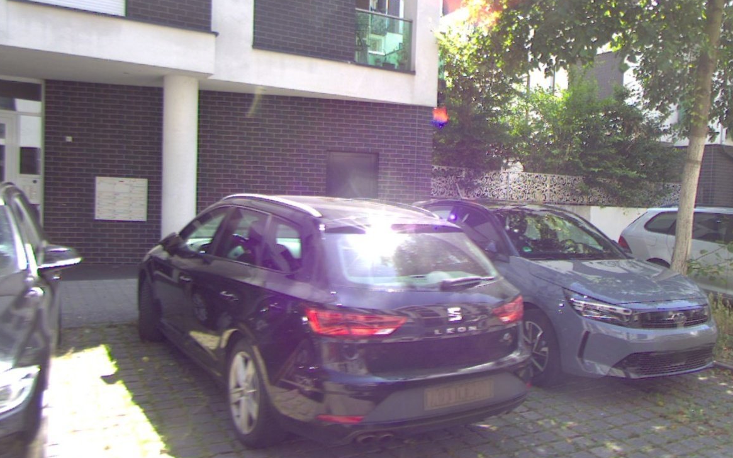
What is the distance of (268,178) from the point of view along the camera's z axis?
11.3 metres

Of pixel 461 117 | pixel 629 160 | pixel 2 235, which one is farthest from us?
pixel 629 160

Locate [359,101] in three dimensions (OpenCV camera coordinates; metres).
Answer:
(-0.12, -2.26, 11.41)

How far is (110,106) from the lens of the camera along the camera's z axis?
35.5ft

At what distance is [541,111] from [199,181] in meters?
8.01

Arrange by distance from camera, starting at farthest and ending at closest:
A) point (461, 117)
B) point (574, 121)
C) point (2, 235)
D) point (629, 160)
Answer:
1. point (629, 160)
2. point (574, 121)
3. point (461, 117)
4. point (2, 235)

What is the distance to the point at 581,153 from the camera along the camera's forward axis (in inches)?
543

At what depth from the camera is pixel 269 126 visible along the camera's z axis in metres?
11.2

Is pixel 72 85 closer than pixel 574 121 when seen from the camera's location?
Yes

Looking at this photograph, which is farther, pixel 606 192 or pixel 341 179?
pixel 606 192

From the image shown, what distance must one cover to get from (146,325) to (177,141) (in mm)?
4677

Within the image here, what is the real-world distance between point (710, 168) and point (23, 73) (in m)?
15.8

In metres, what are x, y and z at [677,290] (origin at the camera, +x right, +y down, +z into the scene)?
(2.52, 0.48, 4.86)

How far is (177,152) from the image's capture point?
9765 millimetres

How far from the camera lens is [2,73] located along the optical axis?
34.6ft

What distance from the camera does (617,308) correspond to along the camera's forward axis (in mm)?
4660

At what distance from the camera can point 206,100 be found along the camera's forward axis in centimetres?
1103

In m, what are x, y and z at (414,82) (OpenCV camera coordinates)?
(0.90, -2.65, 11.54)

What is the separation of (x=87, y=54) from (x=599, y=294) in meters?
7.34

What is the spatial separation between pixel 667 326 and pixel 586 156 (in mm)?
10044

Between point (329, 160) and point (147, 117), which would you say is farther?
point (329, 160)

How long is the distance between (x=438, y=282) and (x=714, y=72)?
6593 millimetres

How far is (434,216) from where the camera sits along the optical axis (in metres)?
4.16
